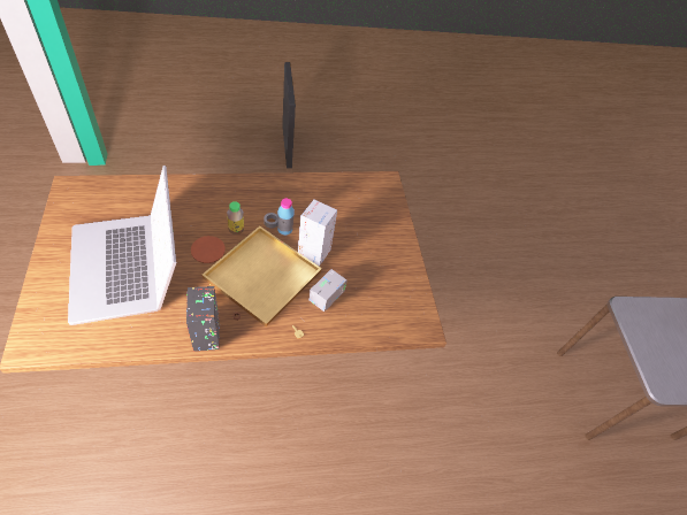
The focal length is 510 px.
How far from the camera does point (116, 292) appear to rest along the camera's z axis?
135.0 centimetres

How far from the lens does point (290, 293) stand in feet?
4.693

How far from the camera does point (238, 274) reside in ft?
4.750

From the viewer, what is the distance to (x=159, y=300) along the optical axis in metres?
1.320

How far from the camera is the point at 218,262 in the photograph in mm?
1445

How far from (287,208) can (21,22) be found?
1.626 meters

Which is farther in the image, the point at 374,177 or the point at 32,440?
the point at 32,440

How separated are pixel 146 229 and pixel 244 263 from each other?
0.319 metres

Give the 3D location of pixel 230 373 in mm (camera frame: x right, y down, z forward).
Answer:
(-482, 494, 2140)

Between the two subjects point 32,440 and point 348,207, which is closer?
point 348,207

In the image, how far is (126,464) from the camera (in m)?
1.869

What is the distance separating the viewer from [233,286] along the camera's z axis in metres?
1.420

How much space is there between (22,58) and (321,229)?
1.844m

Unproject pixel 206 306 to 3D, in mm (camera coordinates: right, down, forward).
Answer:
(-330, 118, 1202)

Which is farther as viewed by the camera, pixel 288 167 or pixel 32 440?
pixel 288 167

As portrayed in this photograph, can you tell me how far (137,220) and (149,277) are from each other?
8.71 inches

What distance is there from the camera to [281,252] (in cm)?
151.4

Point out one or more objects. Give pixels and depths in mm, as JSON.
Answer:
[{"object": "laptop", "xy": [122, 263], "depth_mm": 1407}, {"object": "coaster", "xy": [207, 250], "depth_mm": 1484}, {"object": "bottle", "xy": [285, 217], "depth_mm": 1496}, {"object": "box", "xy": [203, 319], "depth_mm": 1180}]
